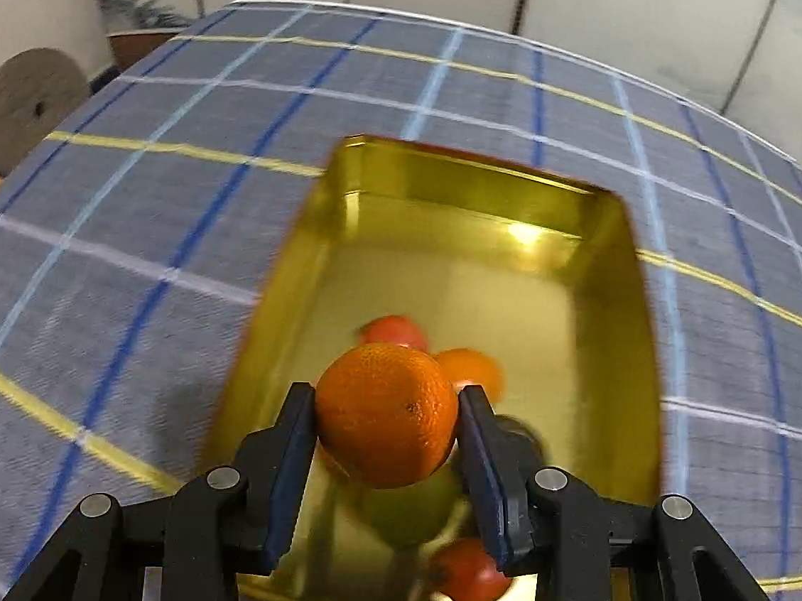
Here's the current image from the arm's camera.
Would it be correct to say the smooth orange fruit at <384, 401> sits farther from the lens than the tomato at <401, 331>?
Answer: no
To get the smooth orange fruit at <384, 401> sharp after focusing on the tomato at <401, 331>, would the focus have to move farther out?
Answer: no
